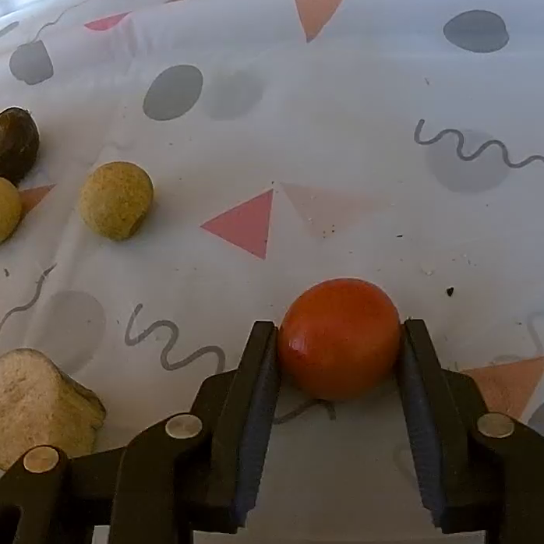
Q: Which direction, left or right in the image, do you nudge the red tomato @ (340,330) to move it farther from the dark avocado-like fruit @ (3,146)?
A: right
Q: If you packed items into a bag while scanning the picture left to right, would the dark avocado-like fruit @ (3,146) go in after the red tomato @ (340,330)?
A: no
